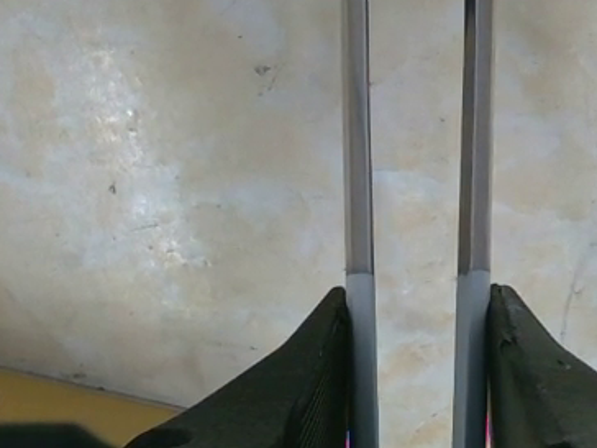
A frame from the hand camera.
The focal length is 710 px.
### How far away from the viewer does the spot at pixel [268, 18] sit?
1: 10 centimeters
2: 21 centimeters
2

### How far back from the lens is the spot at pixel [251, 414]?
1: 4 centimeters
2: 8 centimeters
2

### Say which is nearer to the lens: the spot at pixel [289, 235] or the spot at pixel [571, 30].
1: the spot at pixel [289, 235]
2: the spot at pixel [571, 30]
2

